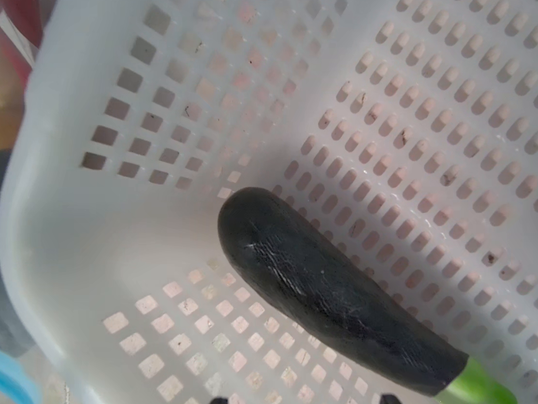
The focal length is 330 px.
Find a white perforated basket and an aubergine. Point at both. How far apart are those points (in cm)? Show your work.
White perforated basket: pixel (485, 91), depth ≈ 15.5 cm
Aubergine: pixel (285, 259), depth ≈ 15.3 cm
Gap in the image plane ≈ 12.0 cm
Depth gap = 15.5 - 15.3 = 0.2 cm
Distance = √(gap in the image plane² + depth gap²) = √(12.0² + 0.2²) = 12.0 cm
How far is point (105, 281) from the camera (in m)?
0.13
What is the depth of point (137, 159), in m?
0.13
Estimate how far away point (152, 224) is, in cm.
15.3
